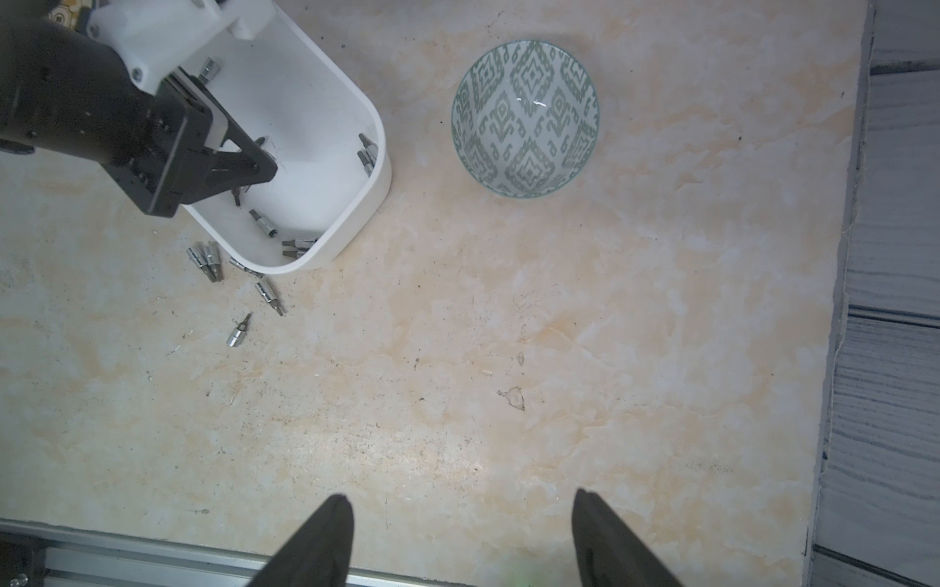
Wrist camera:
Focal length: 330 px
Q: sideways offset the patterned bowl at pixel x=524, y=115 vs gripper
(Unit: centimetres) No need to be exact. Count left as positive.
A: -5
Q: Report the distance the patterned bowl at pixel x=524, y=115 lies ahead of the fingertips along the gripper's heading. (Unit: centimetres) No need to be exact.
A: 29
